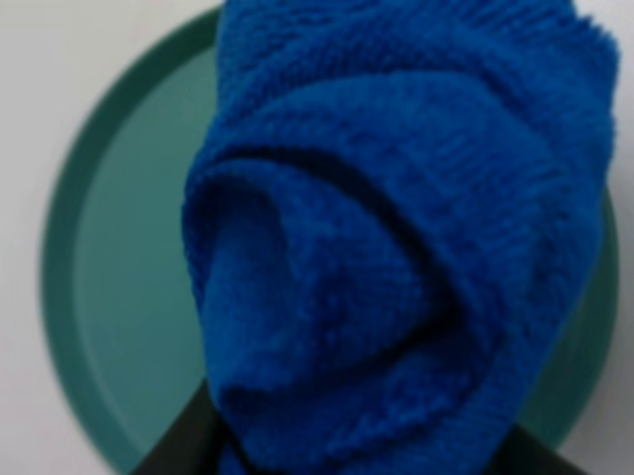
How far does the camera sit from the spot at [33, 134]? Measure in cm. 31.8
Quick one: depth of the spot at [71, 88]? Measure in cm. 31.7
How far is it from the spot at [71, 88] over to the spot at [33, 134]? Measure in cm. 3.1
